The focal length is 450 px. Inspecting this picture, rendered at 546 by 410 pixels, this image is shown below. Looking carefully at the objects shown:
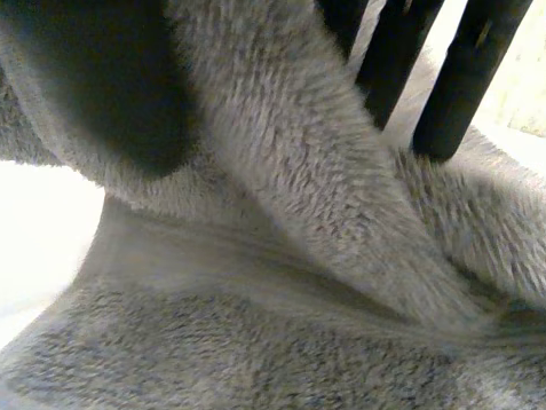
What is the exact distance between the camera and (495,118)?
0.57m

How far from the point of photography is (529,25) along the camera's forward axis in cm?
51.9

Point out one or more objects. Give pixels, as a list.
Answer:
- towel (289, 168)

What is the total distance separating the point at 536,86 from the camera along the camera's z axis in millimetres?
533

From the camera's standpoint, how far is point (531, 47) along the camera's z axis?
1.719 ft

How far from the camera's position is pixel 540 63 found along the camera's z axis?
523 mm

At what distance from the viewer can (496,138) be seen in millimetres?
492
